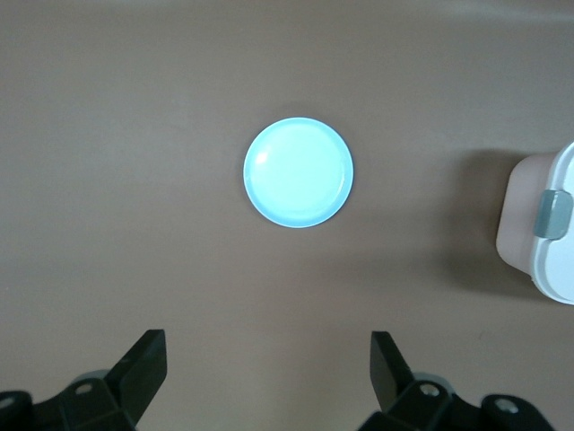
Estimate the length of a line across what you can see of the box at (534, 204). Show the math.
Real size ≈ 20.1 cm
Opposite edges: (534, 155), (534, 284)
Size in pixels = 284 - 155 = 129 px
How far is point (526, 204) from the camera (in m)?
0.527
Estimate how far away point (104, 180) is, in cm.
61.0
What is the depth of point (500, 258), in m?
0.628
